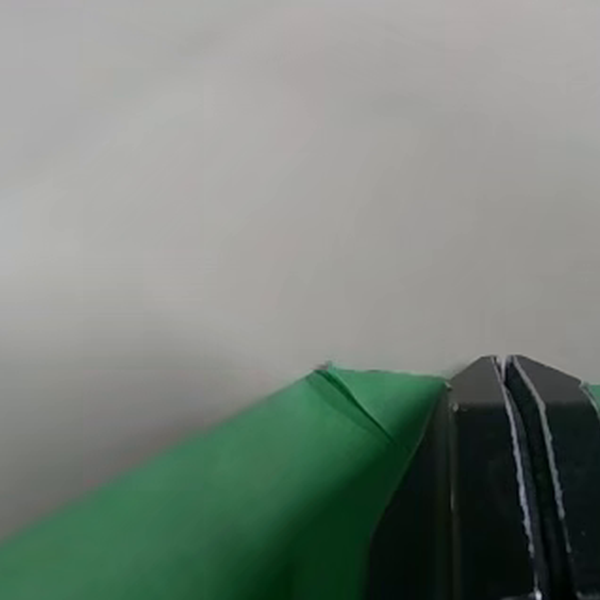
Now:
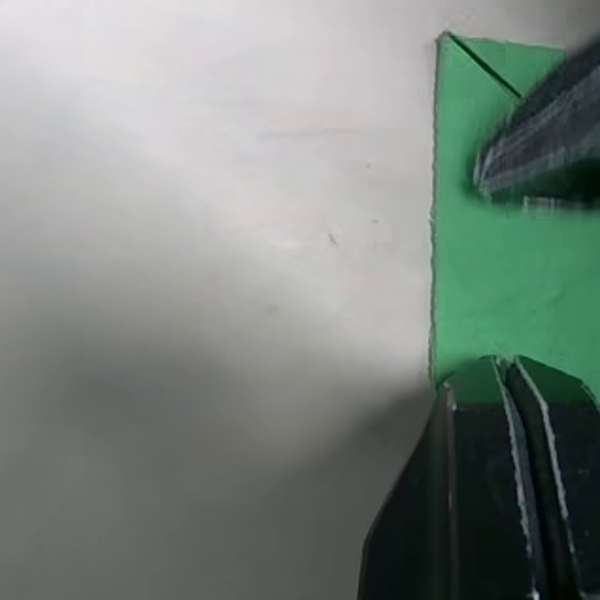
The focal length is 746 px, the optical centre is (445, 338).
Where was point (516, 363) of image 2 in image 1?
on the gripper
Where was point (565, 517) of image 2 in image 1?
on the gripper
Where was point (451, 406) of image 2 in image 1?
on the gripper
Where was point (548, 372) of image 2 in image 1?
on the gripper
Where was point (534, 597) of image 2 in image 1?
on the gripper
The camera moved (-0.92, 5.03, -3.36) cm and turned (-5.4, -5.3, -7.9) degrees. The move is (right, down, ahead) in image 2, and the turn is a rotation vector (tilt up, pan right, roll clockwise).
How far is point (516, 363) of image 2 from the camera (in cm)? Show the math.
Match in image 1: it moves with the camera, so can't triangulate
Depth by eye ≈ 9.4 cm
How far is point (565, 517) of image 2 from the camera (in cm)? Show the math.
Match in image 1: it moves with the camera, so can't triangulate
Depth by eye ≈ 6.5 cm
